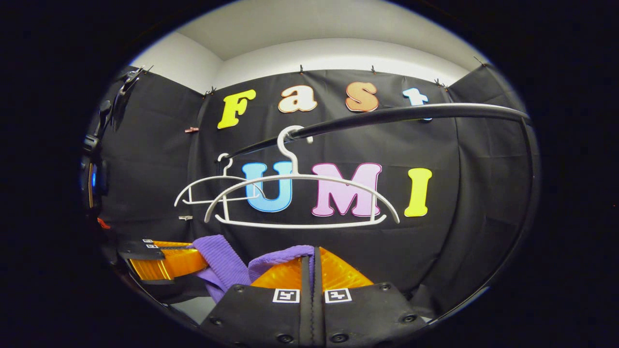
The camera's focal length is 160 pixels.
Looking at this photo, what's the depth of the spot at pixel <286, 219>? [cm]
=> 78cm.
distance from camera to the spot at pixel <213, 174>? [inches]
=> 32in.
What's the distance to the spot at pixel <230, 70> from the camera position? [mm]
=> 914mm.
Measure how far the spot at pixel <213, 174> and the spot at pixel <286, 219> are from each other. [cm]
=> 54cm.
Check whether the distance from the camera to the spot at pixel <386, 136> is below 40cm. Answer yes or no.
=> No.
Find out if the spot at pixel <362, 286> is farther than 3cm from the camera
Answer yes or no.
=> Yes.
